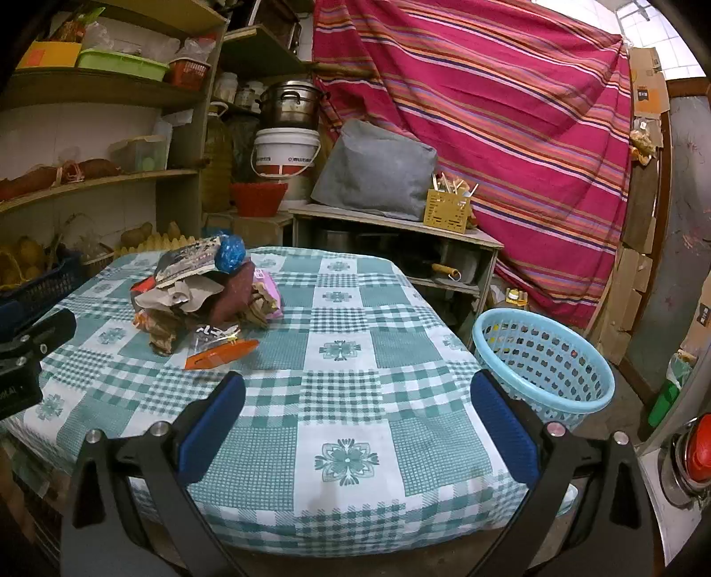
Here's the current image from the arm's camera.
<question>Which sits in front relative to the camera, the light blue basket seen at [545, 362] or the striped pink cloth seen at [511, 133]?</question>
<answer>the light blue basket</answer>
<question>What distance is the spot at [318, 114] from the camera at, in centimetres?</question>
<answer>approximately 105.4 cm</answer>
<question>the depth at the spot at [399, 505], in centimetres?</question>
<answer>approximately 14.9 cm</answer>
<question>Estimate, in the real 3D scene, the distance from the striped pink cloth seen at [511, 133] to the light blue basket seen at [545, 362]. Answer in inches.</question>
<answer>approximately 44.4 in</answer>
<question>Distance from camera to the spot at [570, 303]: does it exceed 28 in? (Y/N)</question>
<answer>Y</answer>
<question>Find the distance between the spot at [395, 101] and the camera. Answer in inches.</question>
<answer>approximately 41.6 in</answer>
